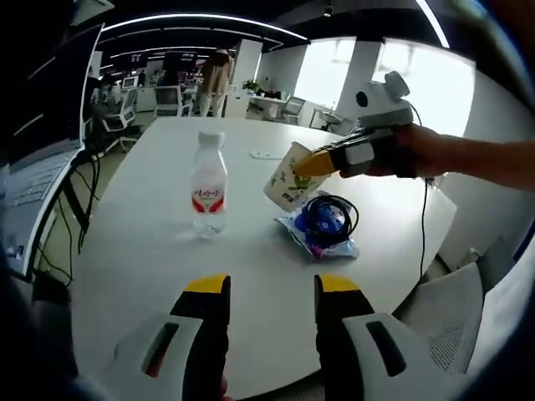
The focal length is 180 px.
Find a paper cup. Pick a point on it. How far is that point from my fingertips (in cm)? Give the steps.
Where the fingertips would meet: pixel (269, 267), depth ~ 12.4 cm
Paper cup: pixel (287, 188), depth ~ 22.1 cm
Forward = object depth - fingertip depth = 22.1 - 12.4 = 9.7 cm
Right of the fingertips ~ 2.1 cm
Down from the fingertips ~ -6.4 cm
Distance = sqrt(forward**2 + right**2 + down**2) = sqrt(9.7**2 + 2.1**2 + (-6.4)**2) = 11.8 cm
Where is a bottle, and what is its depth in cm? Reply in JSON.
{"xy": [209, 173], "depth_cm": 21.0}
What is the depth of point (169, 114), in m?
2.00
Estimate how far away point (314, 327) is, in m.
0.19
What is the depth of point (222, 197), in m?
0.24
